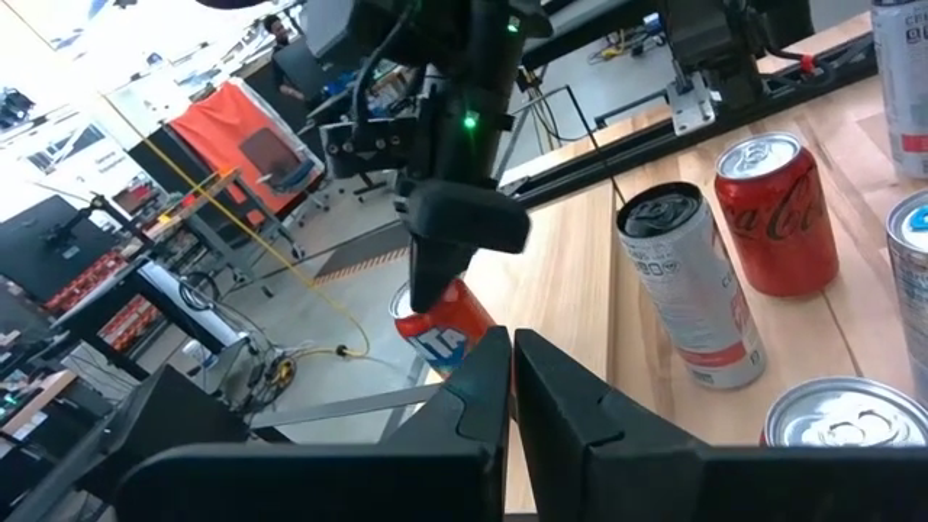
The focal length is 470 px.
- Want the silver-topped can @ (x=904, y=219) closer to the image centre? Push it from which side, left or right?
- Right.
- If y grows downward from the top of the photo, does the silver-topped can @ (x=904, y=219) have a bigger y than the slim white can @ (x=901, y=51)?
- Yes.
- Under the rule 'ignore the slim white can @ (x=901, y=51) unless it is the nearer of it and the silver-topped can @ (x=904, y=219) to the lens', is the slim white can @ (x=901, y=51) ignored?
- Yes.
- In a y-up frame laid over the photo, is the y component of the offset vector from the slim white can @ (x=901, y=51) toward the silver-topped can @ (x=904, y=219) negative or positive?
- Negative.
